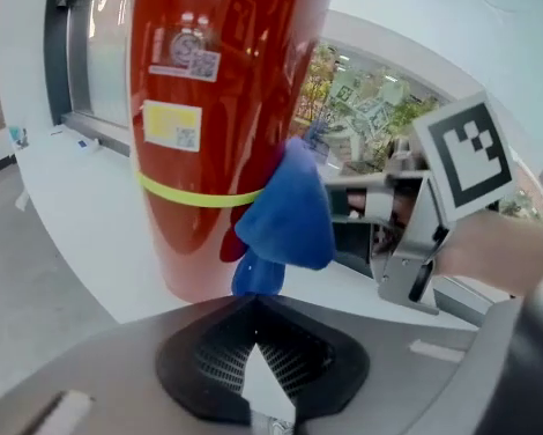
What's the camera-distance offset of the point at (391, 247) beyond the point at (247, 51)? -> 0.071m
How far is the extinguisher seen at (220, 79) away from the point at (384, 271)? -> 0.168m
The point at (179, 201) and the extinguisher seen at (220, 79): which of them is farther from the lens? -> The point at (179, 201)
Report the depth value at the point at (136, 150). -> 0.085m
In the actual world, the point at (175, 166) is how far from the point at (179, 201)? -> 0.025m
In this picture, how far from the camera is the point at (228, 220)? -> 0.121m
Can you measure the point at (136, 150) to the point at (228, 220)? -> 0.077m
